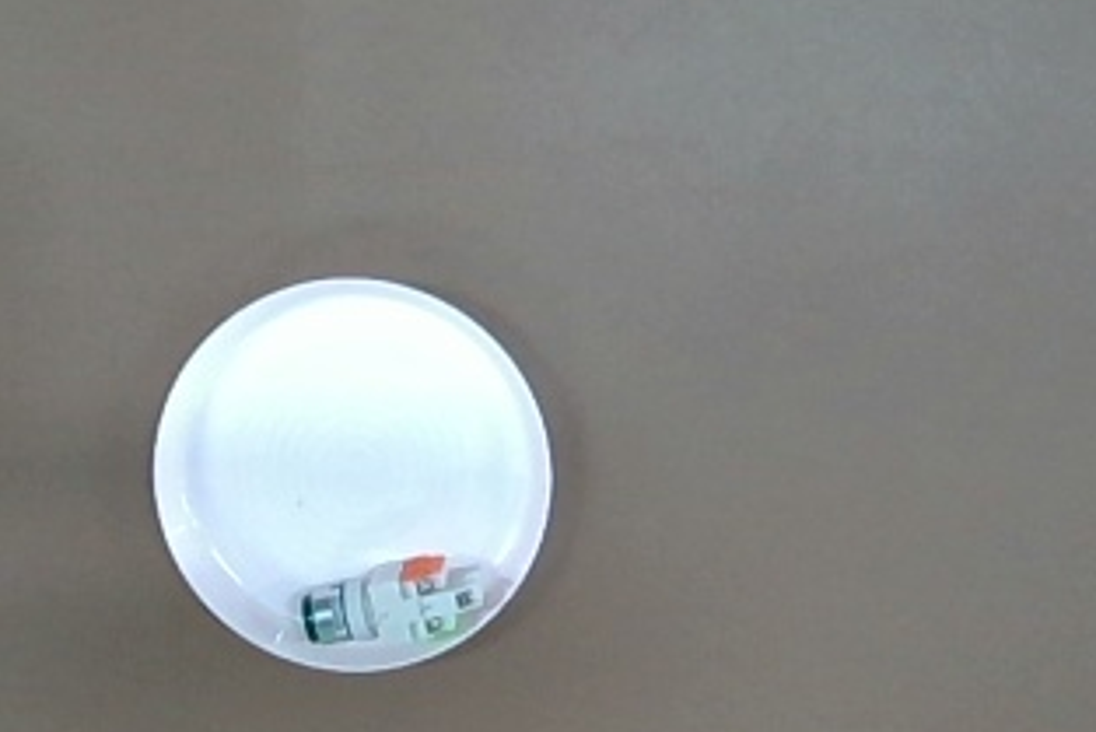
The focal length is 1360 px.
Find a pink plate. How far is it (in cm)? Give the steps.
Position in the image: (348, 471)
Endpoints: (211, 334), (496, 619)
Size in pixels = √((496 − 211)² + (619 − 334)²) = 403 px
True size ≈ 18.6 cm
Depth = focal length × true size / size in pixels = 1360 × 18.6 / 403 = 62.8 cm
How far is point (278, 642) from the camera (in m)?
0.635
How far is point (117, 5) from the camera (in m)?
0.624
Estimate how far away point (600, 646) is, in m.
0.650
